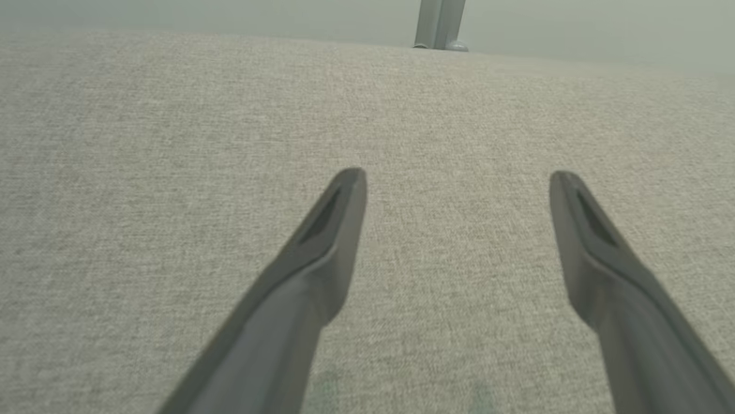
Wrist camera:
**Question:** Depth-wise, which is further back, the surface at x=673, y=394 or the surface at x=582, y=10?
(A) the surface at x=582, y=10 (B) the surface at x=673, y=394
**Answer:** A

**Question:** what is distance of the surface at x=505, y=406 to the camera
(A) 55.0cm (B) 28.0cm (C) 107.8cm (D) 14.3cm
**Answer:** D

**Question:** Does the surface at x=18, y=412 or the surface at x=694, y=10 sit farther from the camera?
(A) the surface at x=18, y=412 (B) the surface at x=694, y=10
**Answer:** B

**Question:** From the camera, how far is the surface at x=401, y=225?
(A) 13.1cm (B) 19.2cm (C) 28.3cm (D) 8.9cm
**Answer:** B

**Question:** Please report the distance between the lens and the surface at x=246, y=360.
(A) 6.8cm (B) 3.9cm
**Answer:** A

